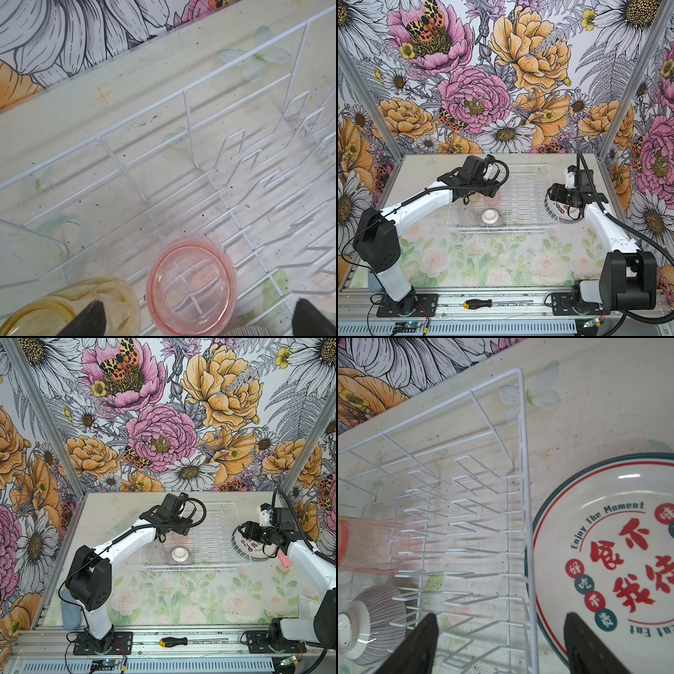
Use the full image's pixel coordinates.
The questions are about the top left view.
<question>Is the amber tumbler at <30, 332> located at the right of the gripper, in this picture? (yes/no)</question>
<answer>No</answer>
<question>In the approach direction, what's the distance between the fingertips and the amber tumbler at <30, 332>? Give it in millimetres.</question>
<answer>29</answer>
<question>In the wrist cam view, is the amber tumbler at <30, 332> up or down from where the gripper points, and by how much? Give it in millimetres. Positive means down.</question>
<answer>55</answer>
